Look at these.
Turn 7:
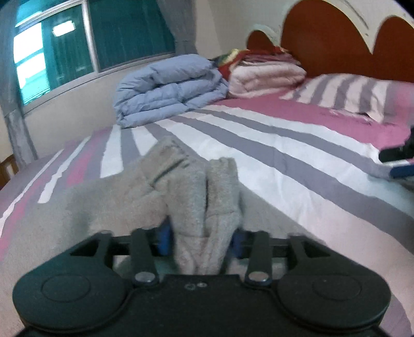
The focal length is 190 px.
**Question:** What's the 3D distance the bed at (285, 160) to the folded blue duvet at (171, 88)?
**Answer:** 69.6 cm

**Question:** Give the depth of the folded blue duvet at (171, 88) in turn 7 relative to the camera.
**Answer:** 78.5 cm

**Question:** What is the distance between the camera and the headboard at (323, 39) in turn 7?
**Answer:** 69.3 cm

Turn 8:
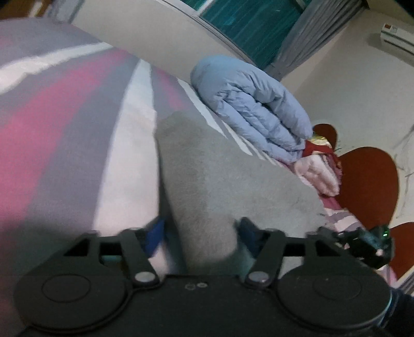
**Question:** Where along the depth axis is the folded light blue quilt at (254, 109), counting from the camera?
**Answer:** 66.0 cm

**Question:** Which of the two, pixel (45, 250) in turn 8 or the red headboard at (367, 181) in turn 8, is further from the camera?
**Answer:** The red headboard at (367, 181) in turn 8

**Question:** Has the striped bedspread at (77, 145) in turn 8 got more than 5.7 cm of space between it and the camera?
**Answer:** Yep

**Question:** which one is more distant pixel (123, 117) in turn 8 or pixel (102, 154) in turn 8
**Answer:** Pixel (123, 117) in turn 8

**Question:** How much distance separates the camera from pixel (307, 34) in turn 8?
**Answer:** 118.7 cm

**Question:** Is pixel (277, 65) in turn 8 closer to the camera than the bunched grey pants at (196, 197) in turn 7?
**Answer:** Nope

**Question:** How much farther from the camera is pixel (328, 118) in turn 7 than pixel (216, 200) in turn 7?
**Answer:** 24.6 cm

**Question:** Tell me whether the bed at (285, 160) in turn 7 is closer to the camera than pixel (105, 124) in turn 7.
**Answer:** Yep

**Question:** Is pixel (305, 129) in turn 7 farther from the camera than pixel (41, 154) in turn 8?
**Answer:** Yep

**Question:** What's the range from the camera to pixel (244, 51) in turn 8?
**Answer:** 135.2 cm

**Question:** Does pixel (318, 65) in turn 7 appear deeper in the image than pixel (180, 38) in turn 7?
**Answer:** Nope

